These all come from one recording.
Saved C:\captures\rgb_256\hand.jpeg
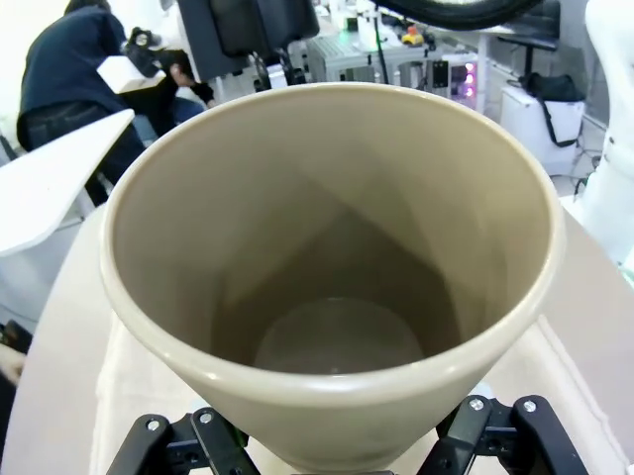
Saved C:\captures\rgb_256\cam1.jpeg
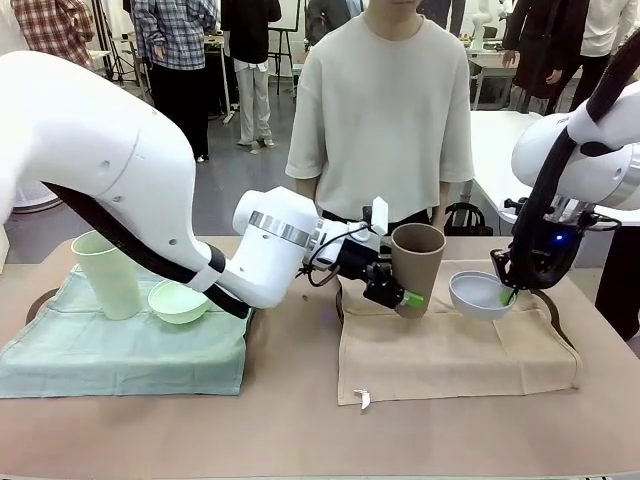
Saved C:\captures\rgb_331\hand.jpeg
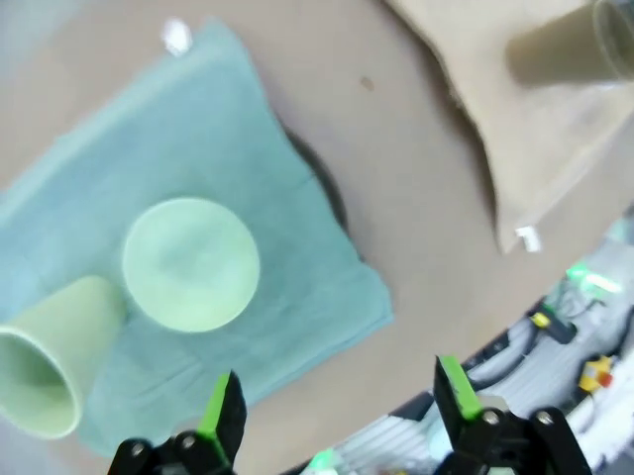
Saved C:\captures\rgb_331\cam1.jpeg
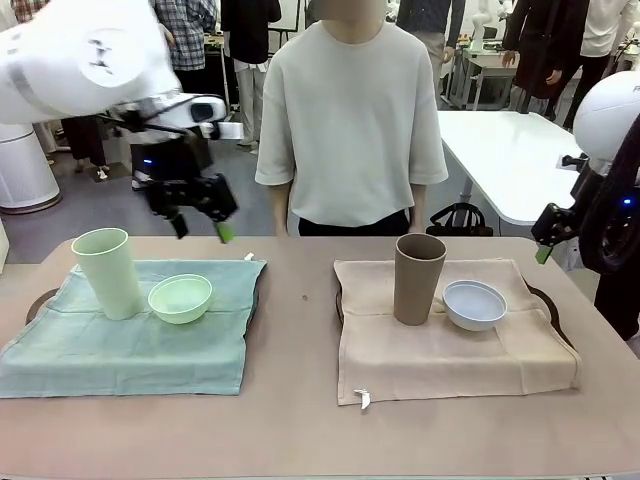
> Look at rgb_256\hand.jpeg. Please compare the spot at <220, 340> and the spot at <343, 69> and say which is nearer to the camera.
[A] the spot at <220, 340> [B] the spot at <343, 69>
A
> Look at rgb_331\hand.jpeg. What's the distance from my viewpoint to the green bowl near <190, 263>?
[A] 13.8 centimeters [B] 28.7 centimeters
B
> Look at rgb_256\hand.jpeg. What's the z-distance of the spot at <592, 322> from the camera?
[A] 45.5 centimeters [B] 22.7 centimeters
B
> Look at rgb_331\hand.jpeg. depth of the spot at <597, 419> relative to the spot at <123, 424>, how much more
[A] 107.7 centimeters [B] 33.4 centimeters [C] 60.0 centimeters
B
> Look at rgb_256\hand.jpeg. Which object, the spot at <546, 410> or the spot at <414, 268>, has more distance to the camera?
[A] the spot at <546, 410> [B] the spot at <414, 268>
B
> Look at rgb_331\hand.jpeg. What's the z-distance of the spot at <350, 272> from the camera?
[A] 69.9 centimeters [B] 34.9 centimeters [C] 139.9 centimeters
B
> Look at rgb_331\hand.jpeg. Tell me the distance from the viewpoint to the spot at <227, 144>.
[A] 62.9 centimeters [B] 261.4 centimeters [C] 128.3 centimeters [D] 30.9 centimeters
D
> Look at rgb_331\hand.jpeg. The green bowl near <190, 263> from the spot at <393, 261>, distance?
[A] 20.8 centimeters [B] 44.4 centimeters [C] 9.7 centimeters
A
